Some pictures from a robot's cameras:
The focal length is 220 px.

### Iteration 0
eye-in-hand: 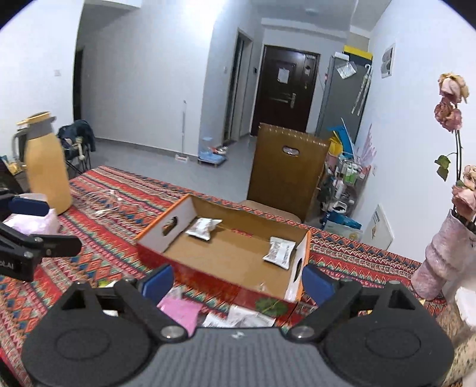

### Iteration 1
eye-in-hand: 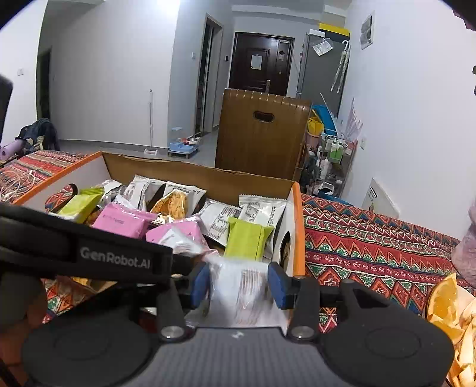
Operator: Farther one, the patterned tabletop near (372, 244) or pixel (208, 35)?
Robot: pixel (208, 35)
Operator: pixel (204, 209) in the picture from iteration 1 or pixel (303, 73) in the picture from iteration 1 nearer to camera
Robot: pixel (204, 209) in the picture from iteration 1
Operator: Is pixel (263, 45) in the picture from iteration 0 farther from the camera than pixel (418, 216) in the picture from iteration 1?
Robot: Yes.
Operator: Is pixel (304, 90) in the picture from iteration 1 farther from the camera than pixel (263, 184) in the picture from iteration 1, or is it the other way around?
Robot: pixel (304, 90) in the picture from iteration 1
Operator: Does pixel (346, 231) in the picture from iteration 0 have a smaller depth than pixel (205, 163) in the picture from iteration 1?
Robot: Yes.
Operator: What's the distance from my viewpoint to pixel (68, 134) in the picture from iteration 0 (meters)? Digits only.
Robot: 1.70
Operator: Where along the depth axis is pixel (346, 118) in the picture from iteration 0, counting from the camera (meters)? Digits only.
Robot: 2.42
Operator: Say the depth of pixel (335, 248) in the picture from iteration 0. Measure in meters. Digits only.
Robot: 0.58
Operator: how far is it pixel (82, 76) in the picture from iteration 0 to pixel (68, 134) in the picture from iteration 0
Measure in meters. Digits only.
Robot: 2.46
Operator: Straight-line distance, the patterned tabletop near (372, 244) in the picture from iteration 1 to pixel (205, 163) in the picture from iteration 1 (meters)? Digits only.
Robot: 2.35
